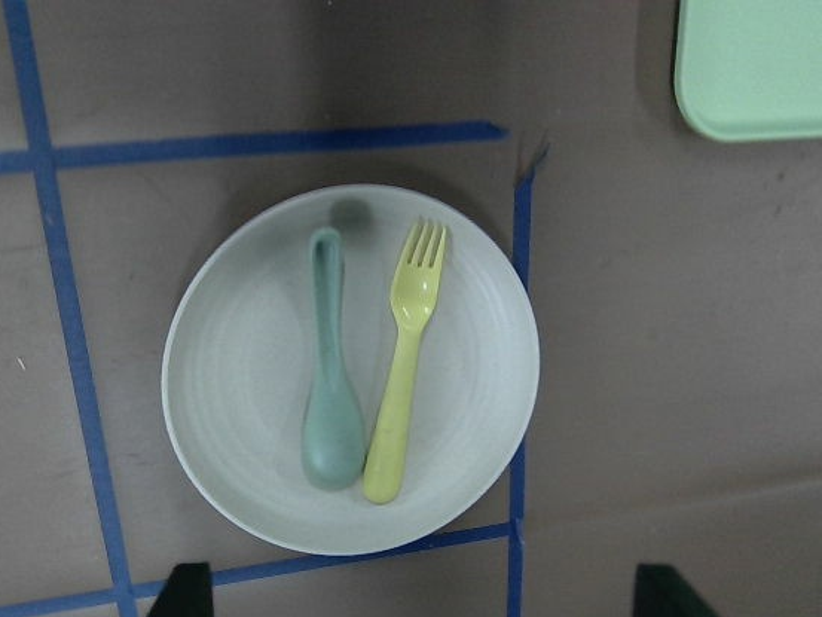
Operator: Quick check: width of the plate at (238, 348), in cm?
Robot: 20.3cm wide.
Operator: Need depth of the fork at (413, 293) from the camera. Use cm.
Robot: The camera is 36.4cm from the fork at (413, 293).
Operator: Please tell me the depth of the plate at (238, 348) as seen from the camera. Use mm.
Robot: Close to 366mm.
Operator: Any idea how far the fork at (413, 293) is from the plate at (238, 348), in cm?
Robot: The distance is about 9.6cm.
